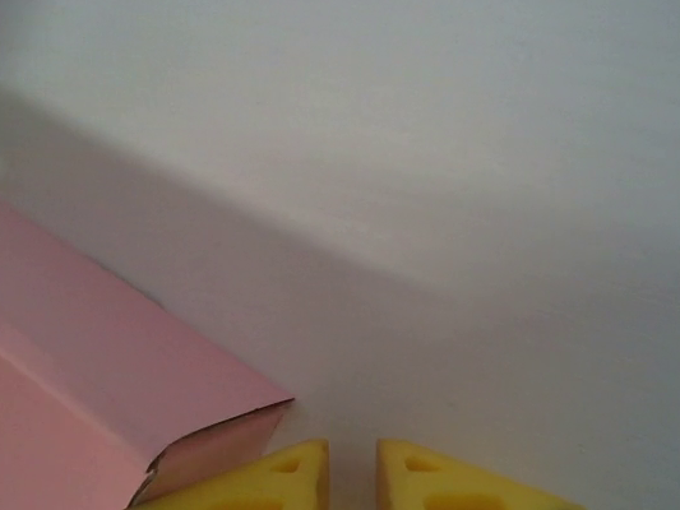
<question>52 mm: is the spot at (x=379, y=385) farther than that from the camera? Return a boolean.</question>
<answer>True</answer>
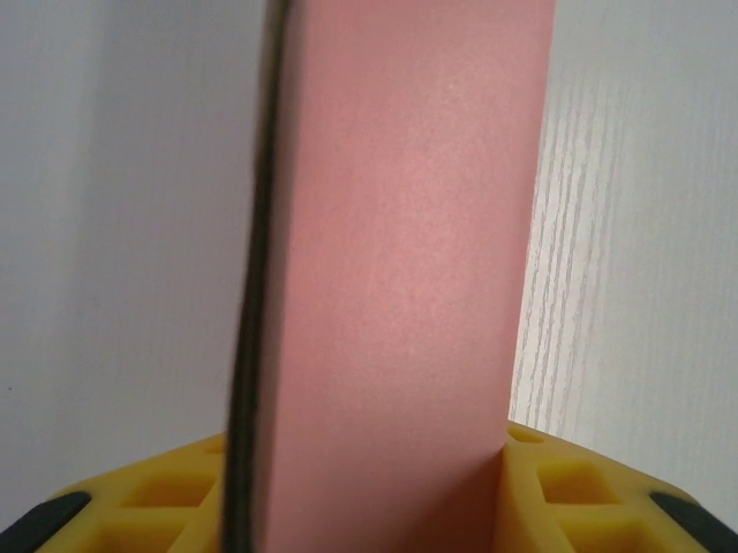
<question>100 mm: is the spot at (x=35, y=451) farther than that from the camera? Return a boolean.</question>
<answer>True</answer>
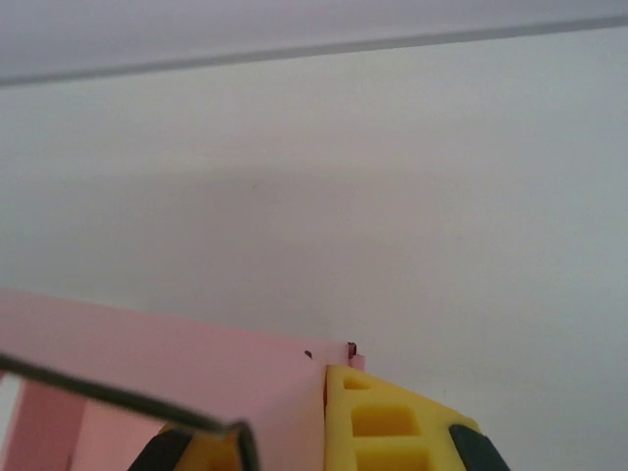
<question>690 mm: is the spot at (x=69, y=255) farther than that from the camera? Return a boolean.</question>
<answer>False</answer>
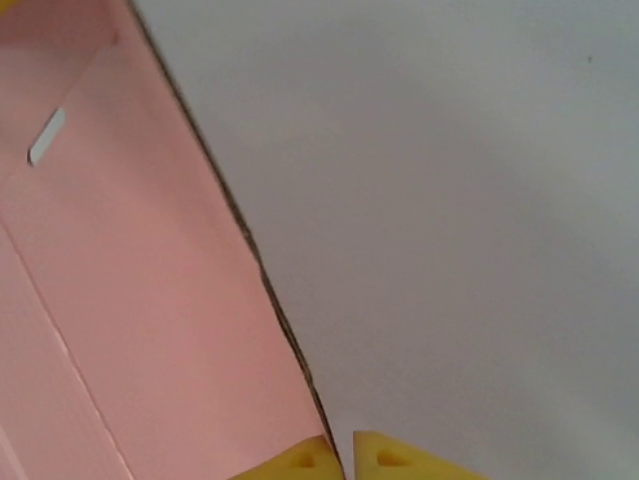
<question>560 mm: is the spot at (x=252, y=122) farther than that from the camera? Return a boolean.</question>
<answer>False</answer>
